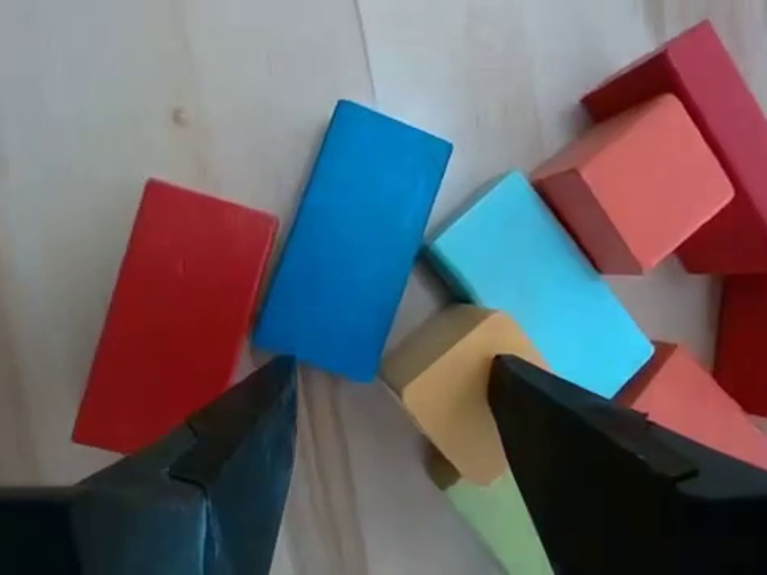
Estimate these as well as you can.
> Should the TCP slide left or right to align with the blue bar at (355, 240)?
left
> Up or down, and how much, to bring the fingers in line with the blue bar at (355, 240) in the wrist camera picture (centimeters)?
up 3
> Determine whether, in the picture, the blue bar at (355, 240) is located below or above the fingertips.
above
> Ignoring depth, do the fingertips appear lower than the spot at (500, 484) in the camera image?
no
